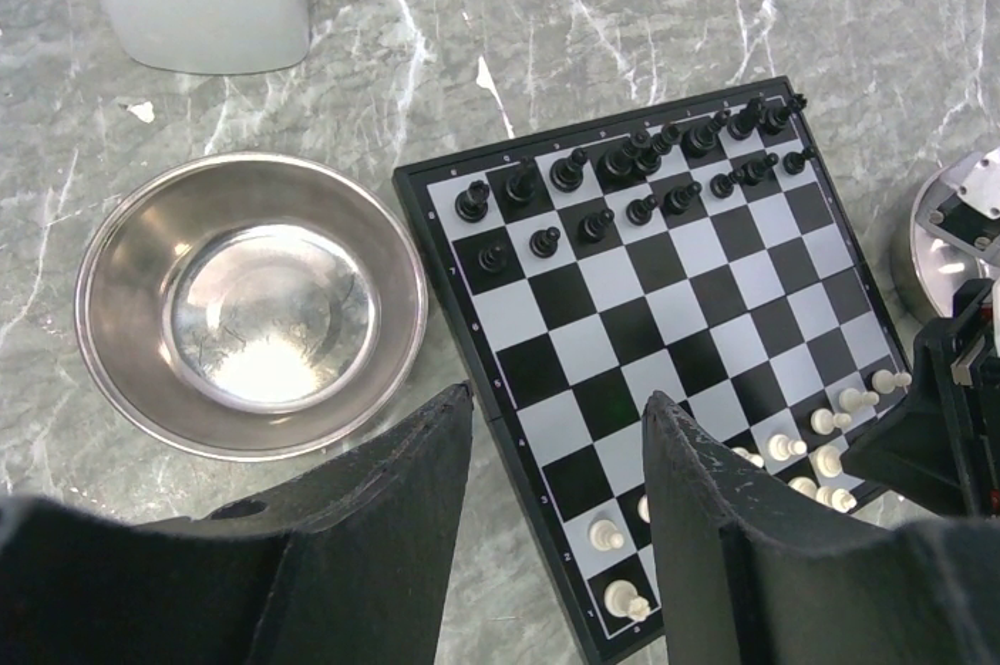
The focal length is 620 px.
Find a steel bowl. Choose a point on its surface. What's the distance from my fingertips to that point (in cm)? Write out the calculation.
Where the fingertips would meet: pixel (556, 400), depth ≈ 14.9 cm
Steel bowl: pixel (115, 338), depth ≈ 25.7 cm
Ahead = object depth − fingertip depth = 25.7 − 14.9 = 10.8 cm
Right of the fingertips ≈ -19.1 cm
Down from the fingertips ≈ -1.3 cm
Straight-line distance = √(ahead² + right² + down²) = √(10.8² + (-19.1)² + (-1.3)²) = 22.0 cm
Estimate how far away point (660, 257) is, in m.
0.366
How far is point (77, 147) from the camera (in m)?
0.288
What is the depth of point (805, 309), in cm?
39.6
